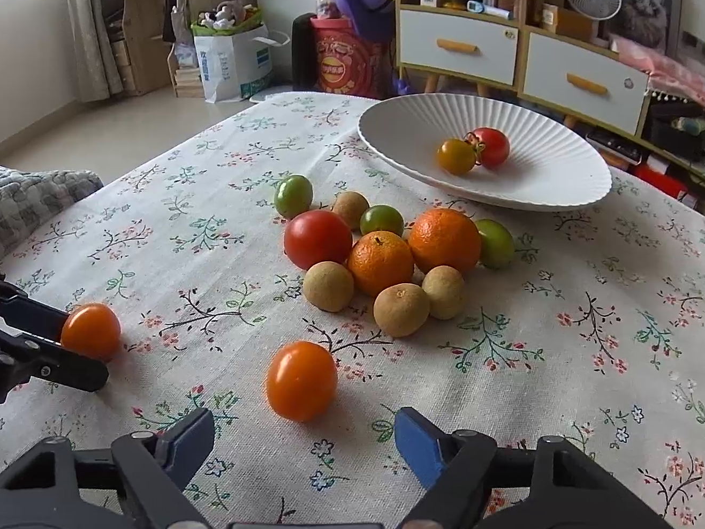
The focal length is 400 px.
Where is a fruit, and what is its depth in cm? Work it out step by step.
Location: (302, 370)
Edges: (294, 421), (308, 341)
Span in the image = √((308 − 294)² + (421 − 341)²) = 81 px
Real span ≈ 3.4 cm
Depth = focal length × real span / span in the image = 400 × 3.4 / 81 = 16.8 cm
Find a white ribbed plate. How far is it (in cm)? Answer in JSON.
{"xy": [552, 169], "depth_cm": 26.3}
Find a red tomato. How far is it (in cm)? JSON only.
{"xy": [493, 145], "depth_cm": 27.3}
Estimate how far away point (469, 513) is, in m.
0.062
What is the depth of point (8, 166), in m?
1.423
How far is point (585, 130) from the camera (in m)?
0.854
